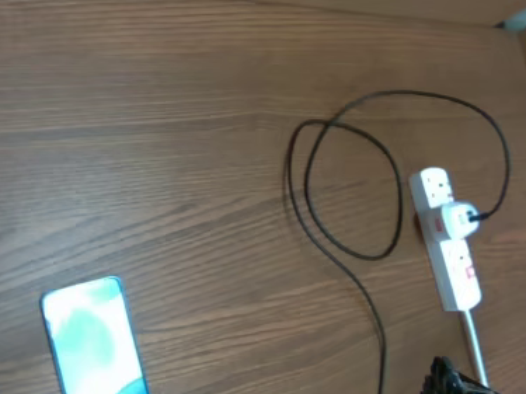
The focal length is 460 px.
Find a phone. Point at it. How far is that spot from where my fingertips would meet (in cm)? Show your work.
Where the fingertips would meet: at (207, 389), depth ≈ 9.5 cm
Phone: at (84, 309), depth ≈ 43.0 cm
Forward = object depth − fingertip depth = 43.0 − 9.5 = 33.5 cm
Right of the fingertips ≈ -11.9 cm
Down from the fingertips ≈ 4.3 cm
Distance = √(forward² + right² + down²) = √(33.5² + (-11.9)² + 4.3²) = 35.8 cm
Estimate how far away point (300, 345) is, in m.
0.539
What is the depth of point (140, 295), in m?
0.464
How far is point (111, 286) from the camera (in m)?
0.444
